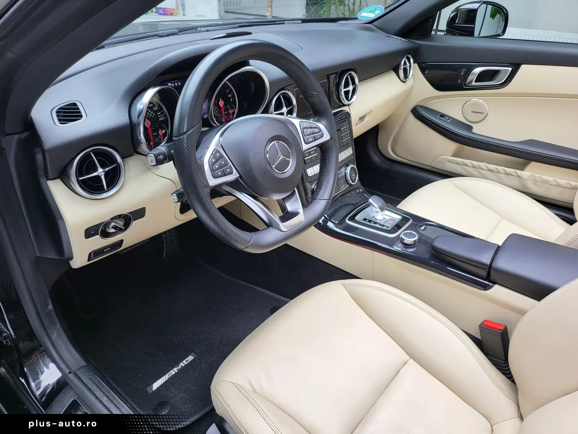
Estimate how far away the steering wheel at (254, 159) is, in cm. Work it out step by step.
Edge pixels: (254, 39), (254, 253)
Real span ≈ 39.4 cm
Apparent span = 253 − 39 = 214 px
Focal length ≈ 400 px
Depth = focal length × real span ÷ apparent span = 400 × 39.4 ÷ 214 = 73.6 cm
